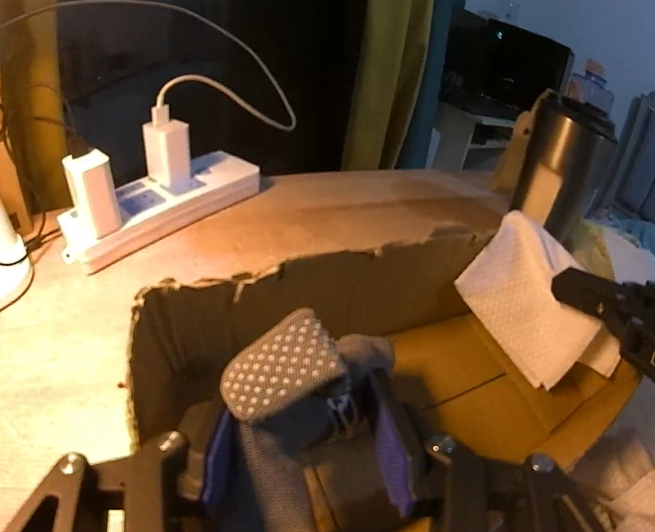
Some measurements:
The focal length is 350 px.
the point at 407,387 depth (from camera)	18 cm
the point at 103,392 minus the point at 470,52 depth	-105 cm
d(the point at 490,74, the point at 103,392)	183 cm
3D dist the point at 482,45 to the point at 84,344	173 cm
